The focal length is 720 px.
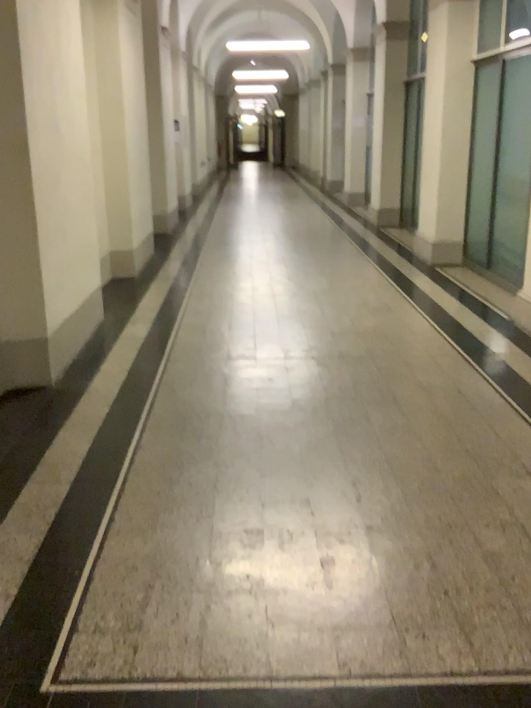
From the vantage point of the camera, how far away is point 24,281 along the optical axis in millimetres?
4241

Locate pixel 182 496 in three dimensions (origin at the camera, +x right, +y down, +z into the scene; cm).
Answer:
(-36, 61, 309)

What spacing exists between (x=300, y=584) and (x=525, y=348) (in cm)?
302

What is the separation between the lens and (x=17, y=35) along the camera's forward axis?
3.92 metres

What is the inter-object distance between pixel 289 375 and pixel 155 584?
2212mm

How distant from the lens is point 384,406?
406 centimetres

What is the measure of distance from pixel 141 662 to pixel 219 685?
0.82ft

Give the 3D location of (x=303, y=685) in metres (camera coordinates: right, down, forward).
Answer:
(0.11, 0.92, 2.04)

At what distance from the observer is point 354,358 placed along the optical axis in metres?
4.83

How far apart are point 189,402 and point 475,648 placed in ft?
7.55

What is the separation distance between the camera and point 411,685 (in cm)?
204

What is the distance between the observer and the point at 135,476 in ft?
10.7

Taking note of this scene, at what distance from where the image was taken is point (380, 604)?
7.85 feet

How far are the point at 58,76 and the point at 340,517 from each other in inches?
132

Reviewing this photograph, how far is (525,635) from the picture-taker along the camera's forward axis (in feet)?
7.38

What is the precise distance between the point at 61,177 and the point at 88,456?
6.88 feet

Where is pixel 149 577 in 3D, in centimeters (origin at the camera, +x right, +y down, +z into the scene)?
(-41, 78, 254)

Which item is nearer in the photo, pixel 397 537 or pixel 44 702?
pixel 44 702

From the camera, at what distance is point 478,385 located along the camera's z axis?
171 inches
